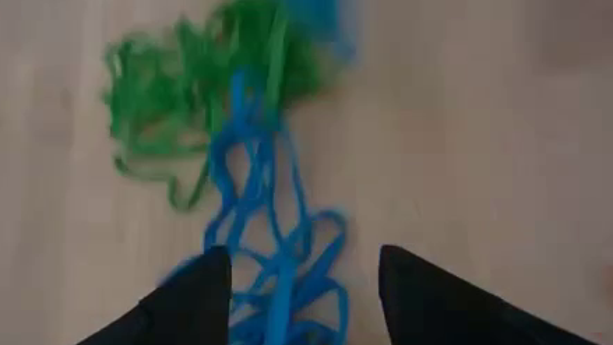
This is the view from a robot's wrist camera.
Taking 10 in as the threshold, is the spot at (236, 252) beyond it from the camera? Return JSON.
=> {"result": false}
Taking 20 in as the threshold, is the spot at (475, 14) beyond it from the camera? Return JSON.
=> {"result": false}
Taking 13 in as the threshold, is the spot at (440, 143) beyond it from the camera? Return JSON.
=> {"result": false}
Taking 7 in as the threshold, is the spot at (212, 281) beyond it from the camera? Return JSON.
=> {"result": false}
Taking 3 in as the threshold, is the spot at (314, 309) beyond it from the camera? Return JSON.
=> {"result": true}
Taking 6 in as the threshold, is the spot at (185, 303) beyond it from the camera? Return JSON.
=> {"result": false}
